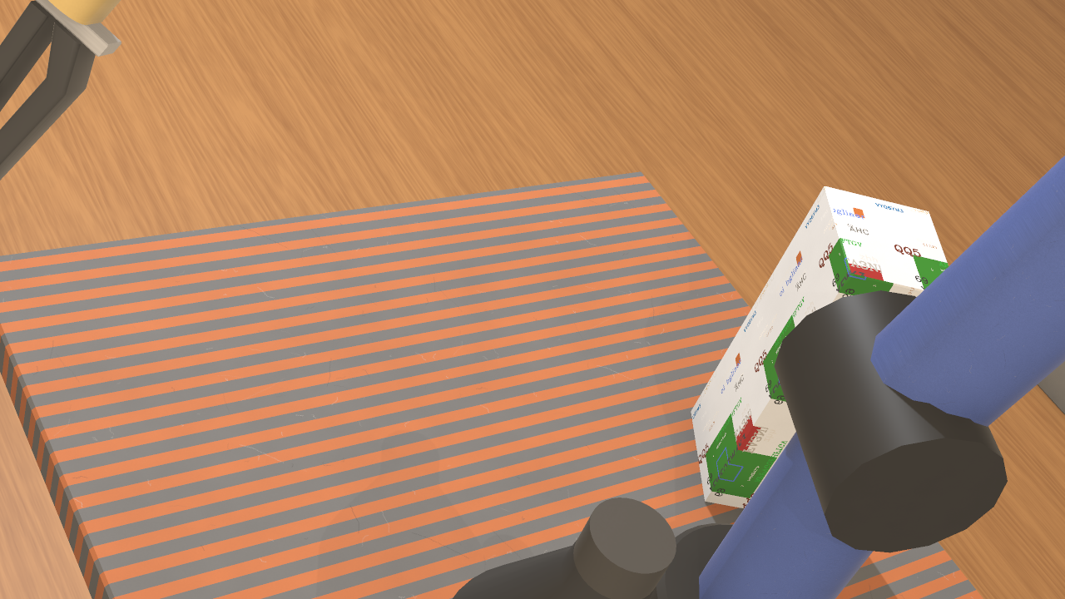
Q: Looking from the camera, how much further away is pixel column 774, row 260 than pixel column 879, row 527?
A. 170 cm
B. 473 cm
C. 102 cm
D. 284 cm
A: A.
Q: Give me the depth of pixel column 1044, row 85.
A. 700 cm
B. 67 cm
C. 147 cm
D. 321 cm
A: D.
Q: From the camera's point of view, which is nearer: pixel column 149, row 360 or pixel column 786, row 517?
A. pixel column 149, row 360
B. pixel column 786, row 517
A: B.
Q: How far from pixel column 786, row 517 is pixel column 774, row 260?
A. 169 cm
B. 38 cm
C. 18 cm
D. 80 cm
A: A.
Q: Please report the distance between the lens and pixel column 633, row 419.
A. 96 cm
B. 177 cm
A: A.
